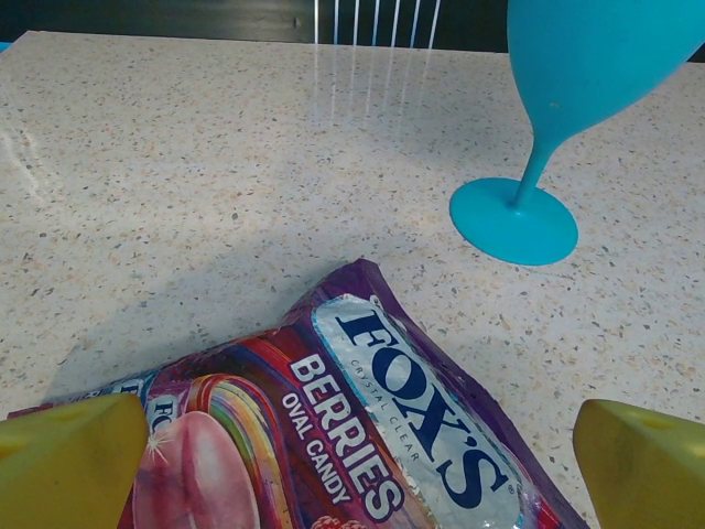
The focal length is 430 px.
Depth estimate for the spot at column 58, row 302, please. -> roughly 19.8 cm
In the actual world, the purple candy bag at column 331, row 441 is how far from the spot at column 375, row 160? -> roughly 20.1 cm
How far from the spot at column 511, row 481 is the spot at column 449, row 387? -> roughly 3.5 cm
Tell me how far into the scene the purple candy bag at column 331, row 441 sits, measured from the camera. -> roughly 13.1 cm
